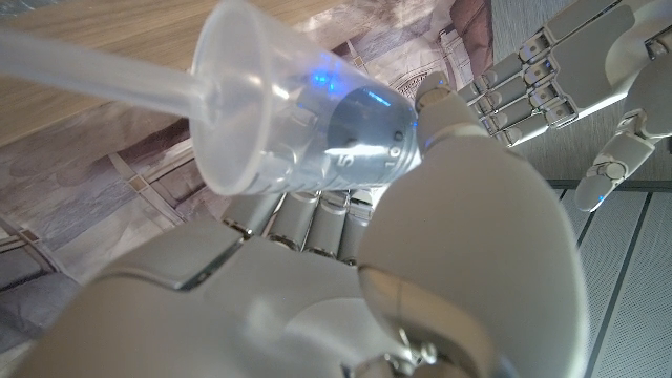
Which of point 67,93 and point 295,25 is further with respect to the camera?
point 295,25

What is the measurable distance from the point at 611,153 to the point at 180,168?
1.838 feet

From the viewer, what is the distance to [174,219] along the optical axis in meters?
0.449

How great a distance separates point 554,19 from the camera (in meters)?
0.207

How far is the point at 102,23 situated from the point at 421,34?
0.771 metres

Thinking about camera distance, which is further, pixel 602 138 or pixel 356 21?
pixel 602 138

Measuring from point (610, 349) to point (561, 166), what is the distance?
1228 millimetres

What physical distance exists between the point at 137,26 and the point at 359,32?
1.746 feet

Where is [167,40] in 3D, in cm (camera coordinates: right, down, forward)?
(-24.8, -20.8, 33.7)

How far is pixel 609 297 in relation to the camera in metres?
1.115

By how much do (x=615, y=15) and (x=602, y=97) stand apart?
0.187 feet

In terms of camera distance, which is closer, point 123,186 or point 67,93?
point 67,93

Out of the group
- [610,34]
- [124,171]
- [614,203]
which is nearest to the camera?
[610,34]

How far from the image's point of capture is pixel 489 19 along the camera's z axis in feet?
2.676

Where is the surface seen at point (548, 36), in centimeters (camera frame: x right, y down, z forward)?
(18.7, -13.4, 21.1)

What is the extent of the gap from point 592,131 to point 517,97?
1967 mm

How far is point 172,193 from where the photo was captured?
43.0 centimetres

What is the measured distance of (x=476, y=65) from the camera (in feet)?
2.766

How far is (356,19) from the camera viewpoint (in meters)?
0.640

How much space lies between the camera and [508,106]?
237mm

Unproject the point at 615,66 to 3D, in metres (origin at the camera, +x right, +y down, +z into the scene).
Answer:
(0.222, -0.097, 0.189)

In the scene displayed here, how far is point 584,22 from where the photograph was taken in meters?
0.196

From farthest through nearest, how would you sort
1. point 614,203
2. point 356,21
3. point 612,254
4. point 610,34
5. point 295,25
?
point 614,203 → point 612,254 → point 356,21 → point 295,25 → point 610,34
